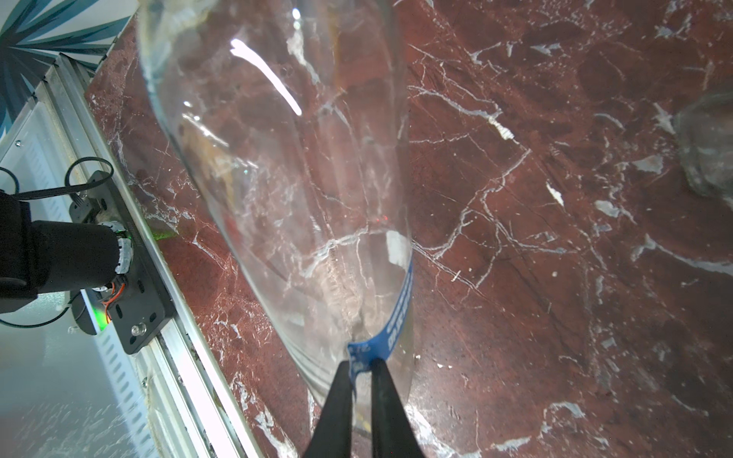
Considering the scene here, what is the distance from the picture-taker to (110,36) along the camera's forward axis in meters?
0.393

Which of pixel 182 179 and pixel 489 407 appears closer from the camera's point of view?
pixel 489 407

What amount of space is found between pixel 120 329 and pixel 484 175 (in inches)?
14.89

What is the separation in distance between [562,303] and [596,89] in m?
0.128

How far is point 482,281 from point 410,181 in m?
0.084

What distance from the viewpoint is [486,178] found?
18.1cm

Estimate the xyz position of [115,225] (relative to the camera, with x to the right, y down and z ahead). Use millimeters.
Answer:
(-265, 0, 279)

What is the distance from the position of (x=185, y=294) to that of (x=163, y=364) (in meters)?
0.071

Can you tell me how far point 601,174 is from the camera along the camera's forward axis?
0.524ft

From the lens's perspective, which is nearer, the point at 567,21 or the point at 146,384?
the point at 567,21

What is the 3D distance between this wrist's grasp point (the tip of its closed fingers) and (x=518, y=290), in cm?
12.8

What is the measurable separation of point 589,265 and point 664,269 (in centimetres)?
3.5

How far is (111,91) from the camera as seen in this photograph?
331 millimetres

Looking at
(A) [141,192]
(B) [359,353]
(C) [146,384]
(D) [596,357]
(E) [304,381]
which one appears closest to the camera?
(B) [359,353]

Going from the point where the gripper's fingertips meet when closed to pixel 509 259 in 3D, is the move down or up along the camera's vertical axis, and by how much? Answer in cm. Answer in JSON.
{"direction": "up", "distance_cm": 2.9}

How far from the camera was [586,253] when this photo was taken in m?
0.159

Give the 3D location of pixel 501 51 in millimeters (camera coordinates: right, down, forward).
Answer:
(101, -116, 184)

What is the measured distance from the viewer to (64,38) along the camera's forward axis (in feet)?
1.208

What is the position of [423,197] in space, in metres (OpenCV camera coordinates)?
(0.048, -0.020, 0.193)

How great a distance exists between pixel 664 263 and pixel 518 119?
0.375ft

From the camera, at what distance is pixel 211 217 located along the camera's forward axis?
260 millimetres

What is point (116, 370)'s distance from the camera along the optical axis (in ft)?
0.925

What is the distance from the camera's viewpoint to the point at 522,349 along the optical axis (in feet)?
0.546

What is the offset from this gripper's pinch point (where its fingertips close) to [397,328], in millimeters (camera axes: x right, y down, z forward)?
(14, -12, 8)

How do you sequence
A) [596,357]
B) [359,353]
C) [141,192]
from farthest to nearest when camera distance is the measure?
[141,192] → [596,357] → [359,353]

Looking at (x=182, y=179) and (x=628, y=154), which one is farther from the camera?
(x=182, y=179)

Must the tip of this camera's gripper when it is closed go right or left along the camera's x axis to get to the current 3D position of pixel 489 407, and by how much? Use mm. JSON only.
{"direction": "right", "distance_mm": 85}
